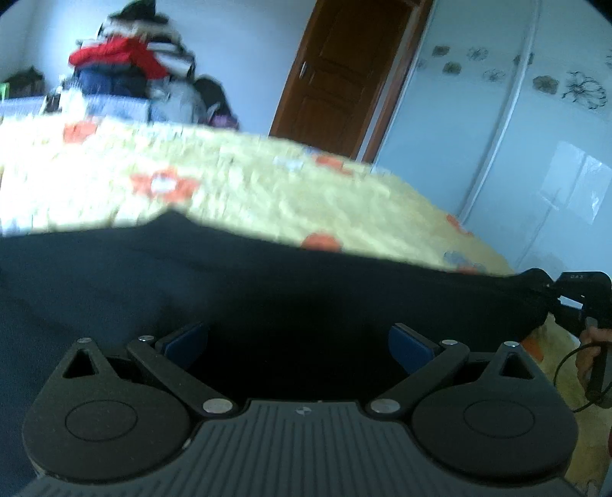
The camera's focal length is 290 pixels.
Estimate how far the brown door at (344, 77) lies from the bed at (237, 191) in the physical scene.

Around 2.47 m, point to point.

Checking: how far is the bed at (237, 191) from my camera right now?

Estimated at 0.36 m.

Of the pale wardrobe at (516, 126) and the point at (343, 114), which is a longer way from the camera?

The point at (343, 114), it's more distant.

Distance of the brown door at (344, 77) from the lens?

About 2.21 m from the camera.

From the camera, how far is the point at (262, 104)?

Estimated at 2.23 m.

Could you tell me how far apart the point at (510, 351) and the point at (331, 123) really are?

~2.71 m

